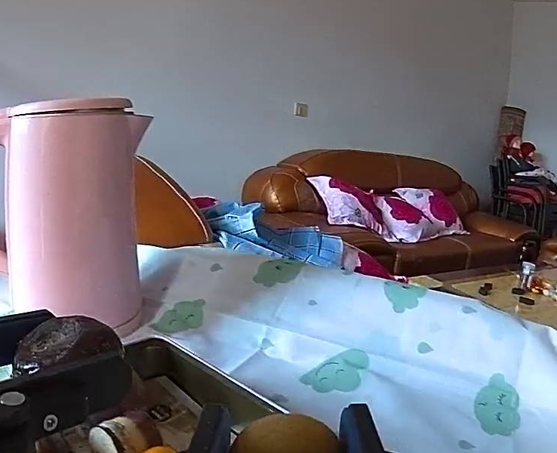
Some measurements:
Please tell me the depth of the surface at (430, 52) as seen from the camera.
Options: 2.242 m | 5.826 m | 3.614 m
3.614 m

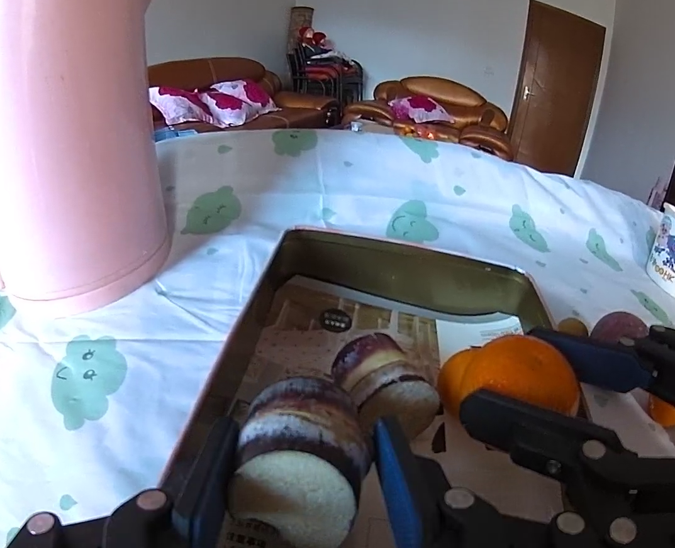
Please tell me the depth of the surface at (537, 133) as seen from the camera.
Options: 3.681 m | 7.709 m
3.681 m

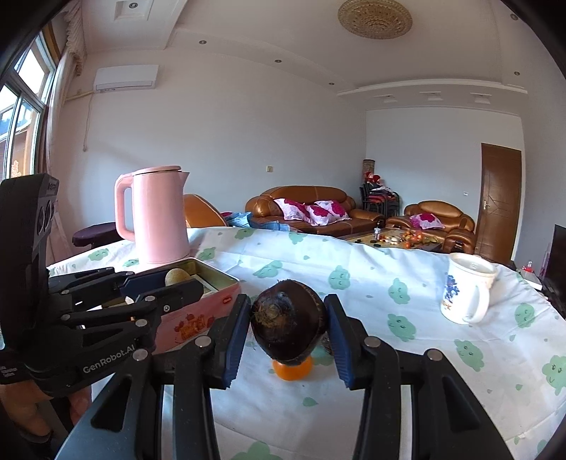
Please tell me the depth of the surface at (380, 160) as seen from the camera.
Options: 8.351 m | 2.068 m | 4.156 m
4.156 m

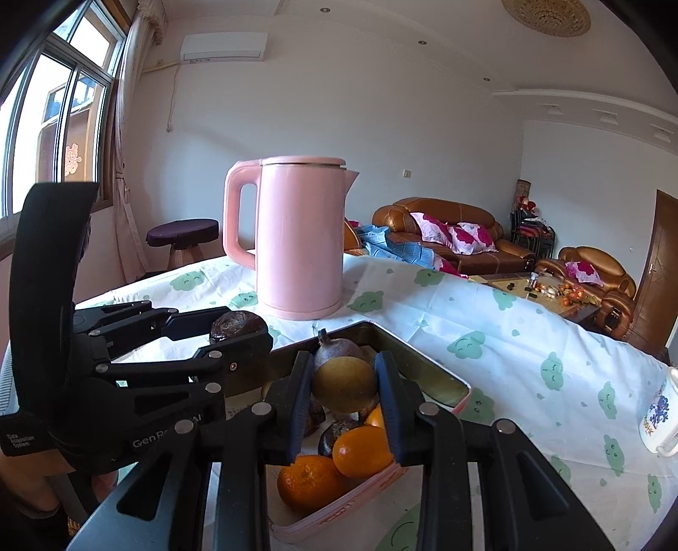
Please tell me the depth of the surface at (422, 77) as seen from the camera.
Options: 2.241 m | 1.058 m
2.241 m

